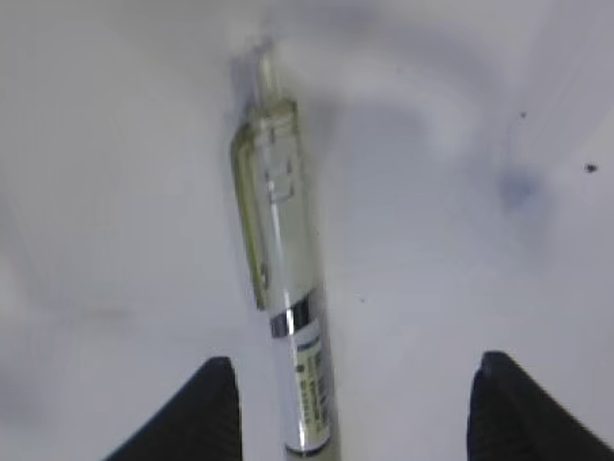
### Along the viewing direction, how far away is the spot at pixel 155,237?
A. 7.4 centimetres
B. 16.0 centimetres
B

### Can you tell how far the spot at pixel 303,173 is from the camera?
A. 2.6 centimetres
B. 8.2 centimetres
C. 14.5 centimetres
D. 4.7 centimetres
C

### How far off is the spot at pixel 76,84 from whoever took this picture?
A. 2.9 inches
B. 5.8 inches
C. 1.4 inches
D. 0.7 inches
B

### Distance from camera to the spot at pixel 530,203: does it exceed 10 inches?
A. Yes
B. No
B

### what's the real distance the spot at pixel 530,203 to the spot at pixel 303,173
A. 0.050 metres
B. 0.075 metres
A

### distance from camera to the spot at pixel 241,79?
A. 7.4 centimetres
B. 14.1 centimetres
B

